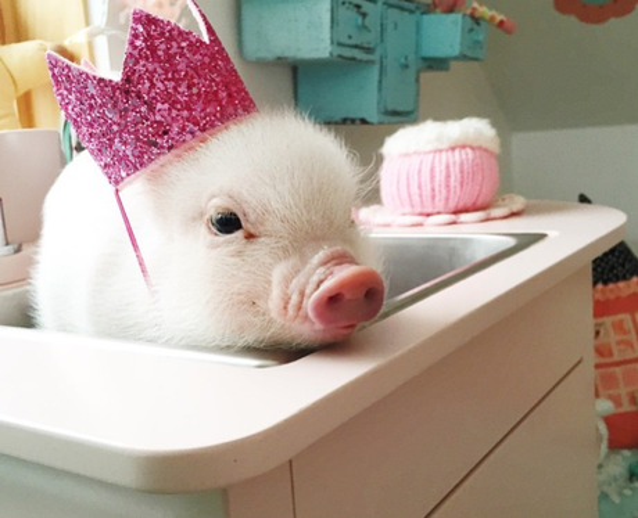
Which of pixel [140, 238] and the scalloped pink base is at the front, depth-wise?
pixel [140, 238]
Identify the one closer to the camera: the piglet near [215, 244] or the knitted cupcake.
the piglet
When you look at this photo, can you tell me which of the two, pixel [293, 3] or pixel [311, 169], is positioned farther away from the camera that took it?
pixel [293, 3]
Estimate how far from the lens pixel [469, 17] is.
93 cm
